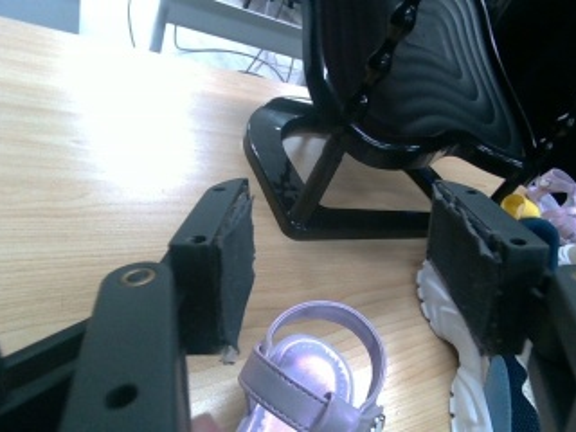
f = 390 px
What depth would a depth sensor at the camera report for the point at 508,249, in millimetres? 71
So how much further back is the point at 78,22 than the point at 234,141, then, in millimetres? 1093
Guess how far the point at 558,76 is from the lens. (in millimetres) 1282
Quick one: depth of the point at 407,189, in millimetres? 465
